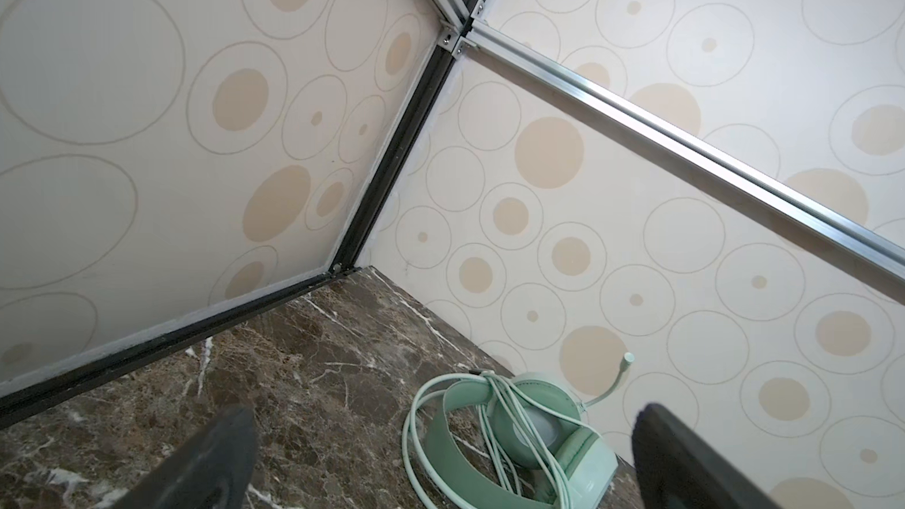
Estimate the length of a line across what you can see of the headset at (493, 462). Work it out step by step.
Physical size ~ 20.6 cm
Endpoints: (407, 473), (610, 449)
Size in the image = sqrt((610 - 407)**2 + (473 - 449)**2) = 204 px
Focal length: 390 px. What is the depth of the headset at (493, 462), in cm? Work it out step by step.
Depth = focal length * physical size / size in the image = 390 * 20.6 / 204 = 39.4 cm
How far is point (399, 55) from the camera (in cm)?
54.8
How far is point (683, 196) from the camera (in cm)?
56.0
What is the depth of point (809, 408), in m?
0.533
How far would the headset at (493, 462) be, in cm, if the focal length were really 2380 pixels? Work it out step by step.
Depth = focal length * physical size / size in the image = 2380 * 20.6 / 204 = 240.3 cm
